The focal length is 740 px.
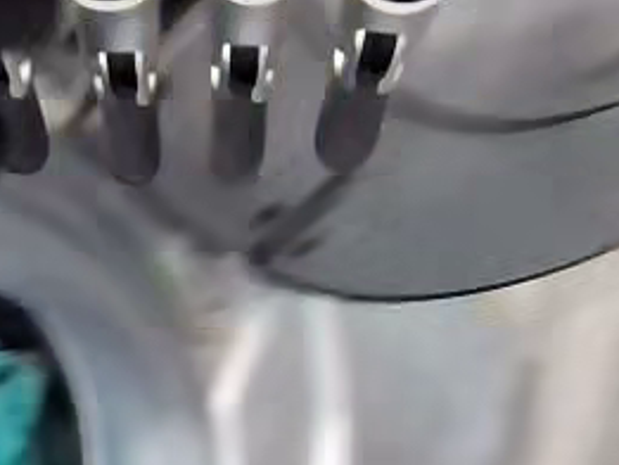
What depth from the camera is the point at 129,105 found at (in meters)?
0.155

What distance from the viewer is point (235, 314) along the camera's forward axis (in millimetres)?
255

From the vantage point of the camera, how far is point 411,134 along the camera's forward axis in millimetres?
253

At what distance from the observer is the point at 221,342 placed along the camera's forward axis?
0.253m

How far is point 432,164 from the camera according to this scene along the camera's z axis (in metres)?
0.254

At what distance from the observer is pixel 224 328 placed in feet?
0.830

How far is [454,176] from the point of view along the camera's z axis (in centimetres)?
25.5

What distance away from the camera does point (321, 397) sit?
0.927ft

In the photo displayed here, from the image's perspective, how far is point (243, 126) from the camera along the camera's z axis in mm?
165
